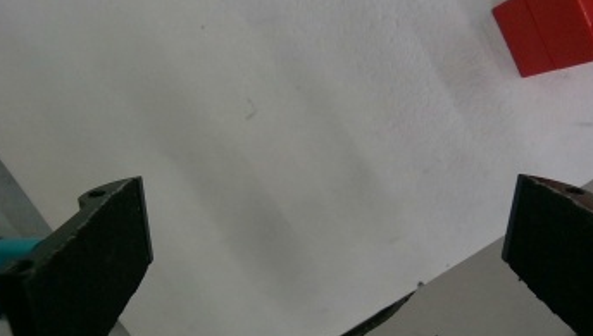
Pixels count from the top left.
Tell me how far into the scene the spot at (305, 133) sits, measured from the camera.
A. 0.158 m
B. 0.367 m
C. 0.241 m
A

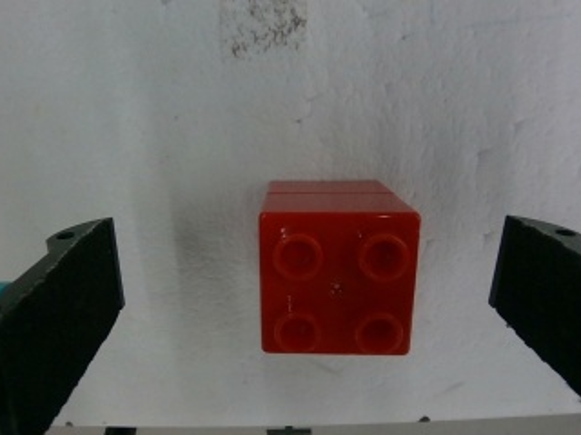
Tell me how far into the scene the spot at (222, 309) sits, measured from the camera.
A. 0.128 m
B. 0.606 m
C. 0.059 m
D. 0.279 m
A

